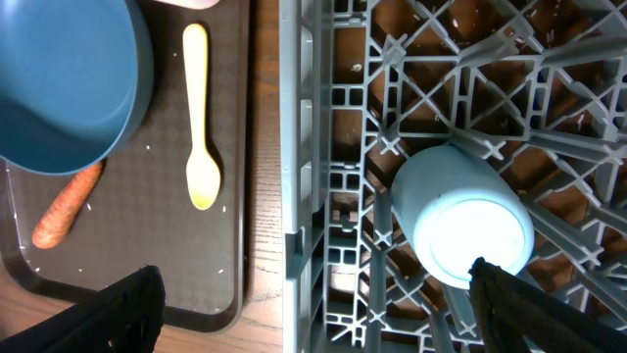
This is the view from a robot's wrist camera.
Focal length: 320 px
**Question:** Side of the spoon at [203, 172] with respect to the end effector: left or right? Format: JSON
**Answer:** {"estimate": "left"}

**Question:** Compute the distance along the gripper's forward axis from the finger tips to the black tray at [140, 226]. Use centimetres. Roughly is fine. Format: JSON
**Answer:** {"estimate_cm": 20}

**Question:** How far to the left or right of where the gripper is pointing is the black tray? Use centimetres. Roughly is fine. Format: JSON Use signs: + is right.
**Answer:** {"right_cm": -18}

